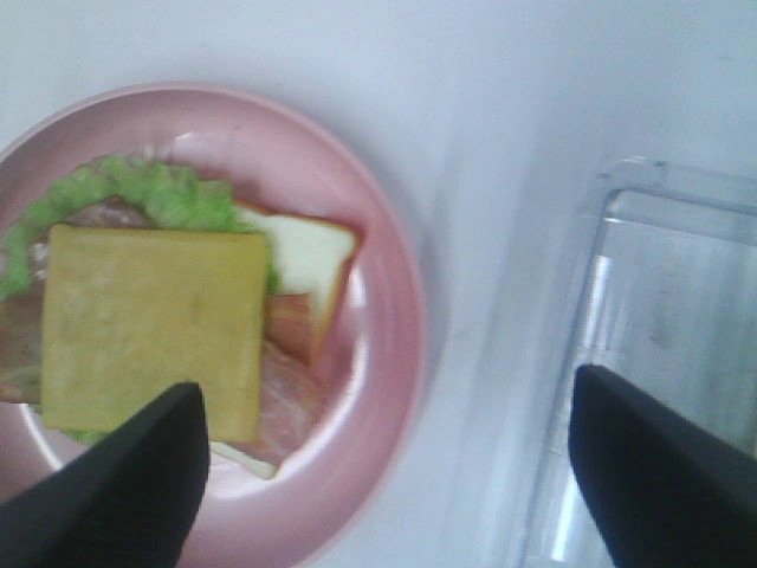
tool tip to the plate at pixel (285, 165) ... 16.1 centimetres.
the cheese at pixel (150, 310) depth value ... 23.1 centimetres.
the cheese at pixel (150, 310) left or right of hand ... Left.
